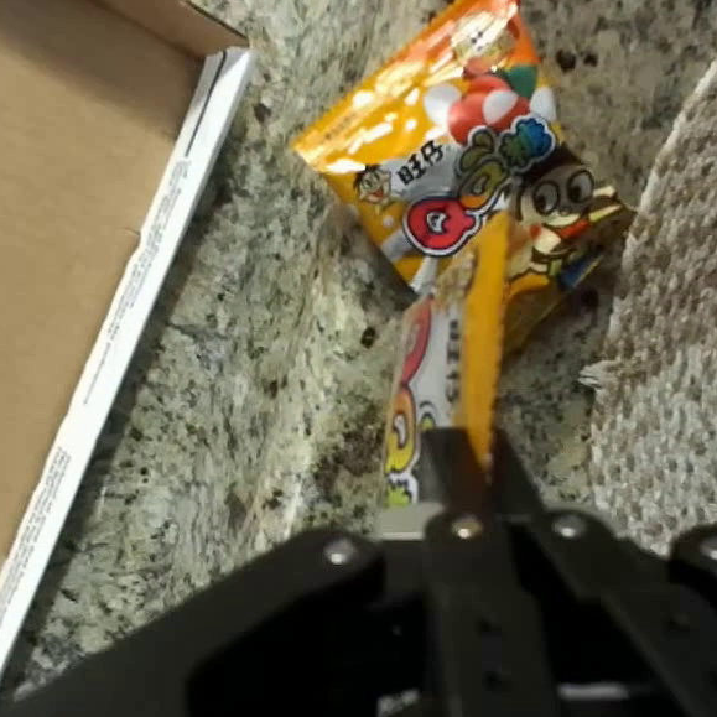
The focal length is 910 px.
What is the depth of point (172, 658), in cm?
9.8
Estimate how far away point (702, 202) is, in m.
0.372
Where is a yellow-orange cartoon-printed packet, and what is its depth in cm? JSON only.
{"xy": [437, 151], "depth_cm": 29.9}
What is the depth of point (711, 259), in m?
0.381
